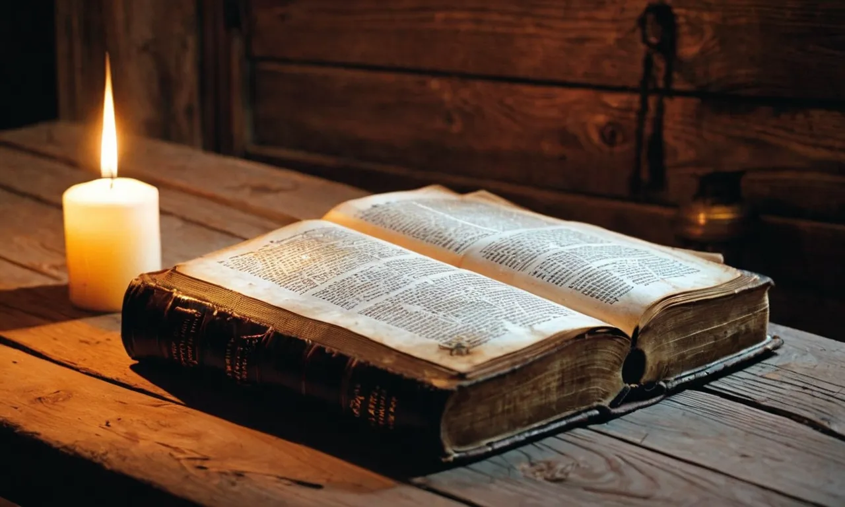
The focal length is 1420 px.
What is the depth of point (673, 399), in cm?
84.0
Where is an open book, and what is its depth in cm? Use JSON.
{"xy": [452, 317], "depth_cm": 79.0}
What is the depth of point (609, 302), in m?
0.828
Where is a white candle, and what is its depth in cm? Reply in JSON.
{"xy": [110, 227], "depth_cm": 94.9}
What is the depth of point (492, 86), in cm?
141.1
